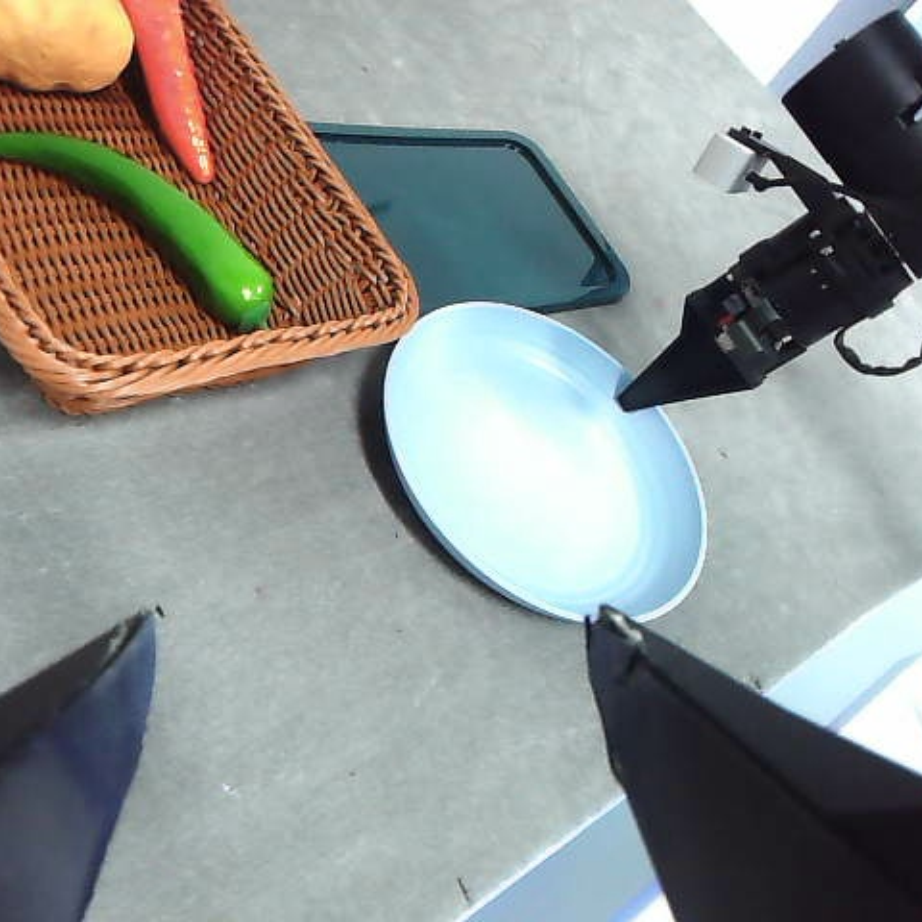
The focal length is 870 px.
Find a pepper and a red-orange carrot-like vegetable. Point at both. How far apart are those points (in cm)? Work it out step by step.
Pepper: pixel (141, 204), depth: about 40.6 cm
Red-orange carrot-like vegetable: pixel (173, 87), depth: about 45.1 cm
Difference across the image: about 7.4 cm
Depth difference = 45.1 - 40.6 = 4.5 cm
Distance = sqrt(difference across the image^2 + depth difference^2) = sqrt(7.4^2 + 4.5^2) = 8.7 cm
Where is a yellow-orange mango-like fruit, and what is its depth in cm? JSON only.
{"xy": [37, 39], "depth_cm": 41.1}
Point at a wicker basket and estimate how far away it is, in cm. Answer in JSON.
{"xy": [306, 337], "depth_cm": 36.8}
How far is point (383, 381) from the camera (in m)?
0.47
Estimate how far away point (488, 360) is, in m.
0.51
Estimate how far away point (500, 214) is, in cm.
60.0
